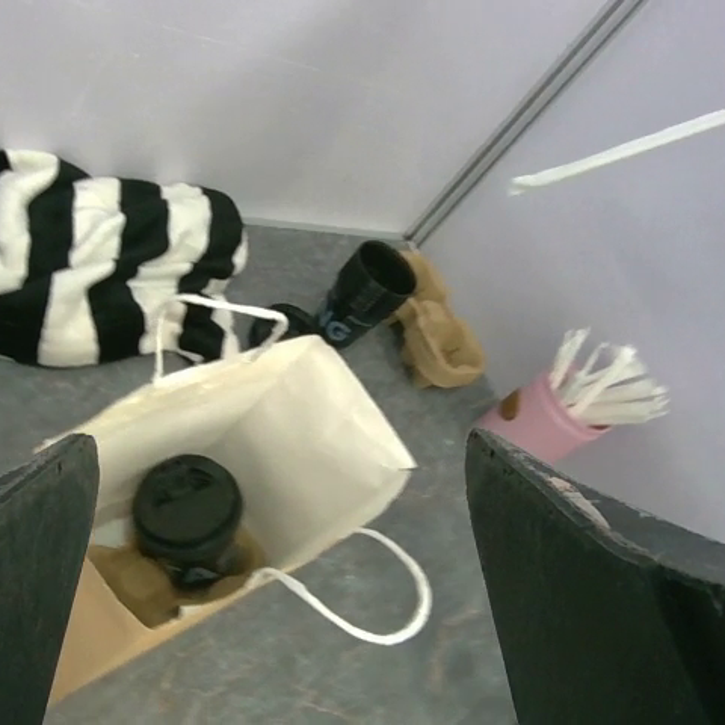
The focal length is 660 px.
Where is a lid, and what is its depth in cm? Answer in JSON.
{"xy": [189, 494], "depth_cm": 52.2}
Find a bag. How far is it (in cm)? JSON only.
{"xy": [274, 411], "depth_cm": 51.7}
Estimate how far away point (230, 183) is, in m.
0.907
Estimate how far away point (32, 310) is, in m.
0.620
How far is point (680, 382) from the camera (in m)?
0.827
